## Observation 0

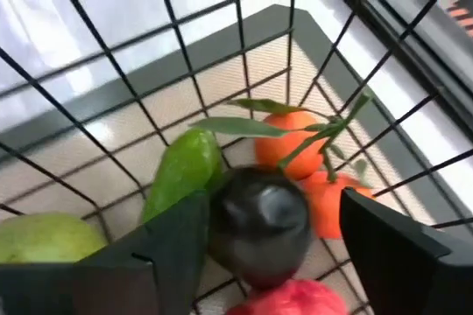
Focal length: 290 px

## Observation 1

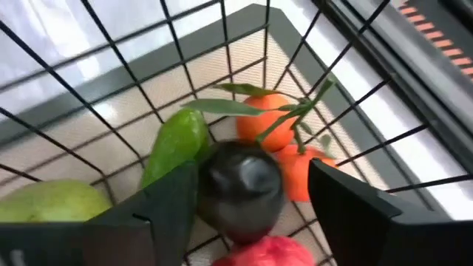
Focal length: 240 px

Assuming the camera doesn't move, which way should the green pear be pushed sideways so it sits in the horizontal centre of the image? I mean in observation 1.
Right
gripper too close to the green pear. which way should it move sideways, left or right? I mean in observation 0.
Right
